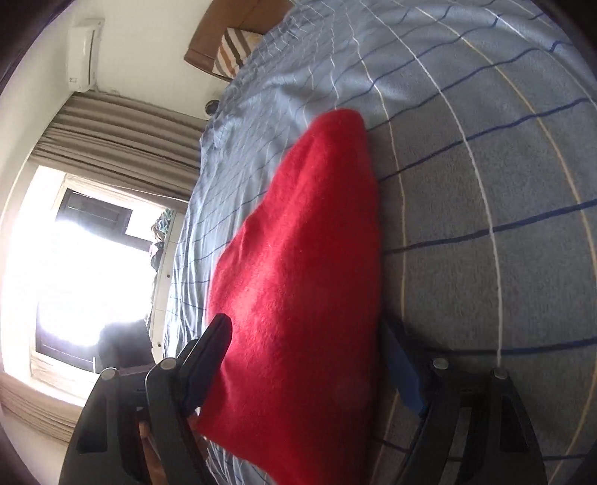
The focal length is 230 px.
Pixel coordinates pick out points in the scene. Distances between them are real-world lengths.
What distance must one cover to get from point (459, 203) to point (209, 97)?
2.210m

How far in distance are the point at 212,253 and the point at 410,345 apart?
0.363 meters

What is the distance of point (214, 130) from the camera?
0.849 metres

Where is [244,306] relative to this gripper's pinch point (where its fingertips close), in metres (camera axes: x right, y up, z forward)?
(-0.039, 0.004, 0.015)

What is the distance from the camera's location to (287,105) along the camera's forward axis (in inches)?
11.74

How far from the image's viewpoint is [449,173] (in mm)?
91

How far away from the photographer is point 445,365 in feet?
0.221

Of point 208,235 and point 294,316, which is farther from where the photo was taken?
point 208,235

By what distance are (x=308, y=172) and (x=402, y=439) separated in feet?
0.515

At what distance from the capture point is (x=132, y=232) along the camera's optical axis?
6.981 ft

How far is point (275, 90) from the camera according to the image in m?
0.408

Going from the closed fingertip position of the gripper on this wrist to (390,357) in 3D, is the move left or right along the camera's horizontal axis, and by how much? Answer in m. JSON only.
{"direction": "right", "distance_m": 0.037}

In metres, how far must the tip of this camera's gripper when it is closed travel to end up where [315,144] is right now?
0.112

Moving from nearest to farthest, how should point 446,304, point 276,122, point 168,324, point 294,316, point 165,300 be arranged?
point 446,304 < point 294,316 < point 276,122 < point 168,324 < point 165,300

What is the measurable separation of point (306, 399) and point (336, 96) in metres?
0.253

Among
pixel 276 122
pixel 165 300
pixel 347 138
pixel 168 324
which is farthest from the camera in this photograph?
pixel 165 300

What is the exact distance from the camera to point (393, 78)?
130mm

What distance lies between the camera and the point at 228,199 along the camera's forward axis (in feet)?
1.285

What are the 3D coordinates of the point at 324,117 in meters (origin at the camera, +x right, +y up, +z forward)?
(0.016, 0.101, 0.145)

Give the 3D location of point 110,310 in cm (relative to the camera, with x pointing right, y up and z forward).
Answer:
(-211.0, -59.5, 182.1)

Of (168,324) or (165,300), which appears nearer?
(168,324)

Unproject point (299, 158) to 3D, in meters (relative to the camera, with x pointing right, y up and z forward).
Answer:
(-0.002, 0.071, 0.157)

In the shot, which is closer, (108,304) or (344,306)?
(344,306)

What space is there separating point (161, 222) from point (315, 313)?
2.150 meters

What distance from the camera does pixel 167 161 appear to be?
1648mm

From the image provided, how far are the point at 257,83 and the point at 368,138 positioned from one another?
0.765 meters

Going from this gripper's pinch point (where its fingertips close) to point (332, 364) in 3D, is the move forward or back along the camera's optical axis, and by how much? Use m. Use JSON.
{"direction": "back", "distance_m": 0.035}
